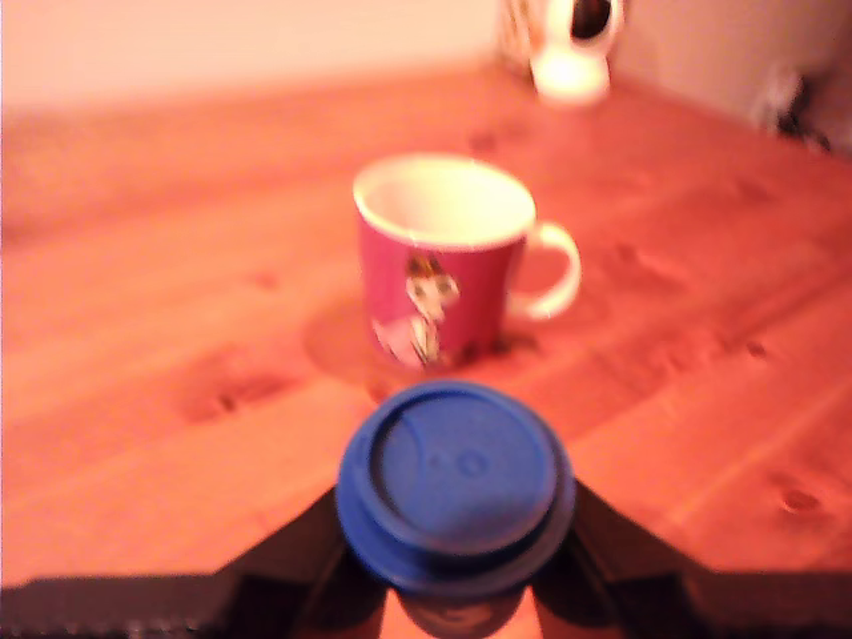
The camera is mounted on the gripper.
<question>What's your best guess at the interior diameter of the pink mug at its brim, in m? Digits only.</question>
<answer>0.077</answer>
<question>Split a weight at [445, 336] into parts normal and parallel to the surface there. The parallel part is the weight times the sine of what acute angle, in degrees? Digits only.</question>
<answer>82</answer>
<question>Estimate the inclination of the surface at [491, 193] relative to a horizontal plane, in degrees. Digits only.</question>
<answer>67</answer>
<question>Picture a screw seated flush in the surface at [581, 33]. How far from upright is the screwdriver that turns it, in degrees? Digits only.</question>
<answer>76</answer>
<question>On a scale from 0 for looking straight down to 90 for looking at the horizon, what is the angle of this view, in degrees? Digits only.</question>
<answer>52</answer>
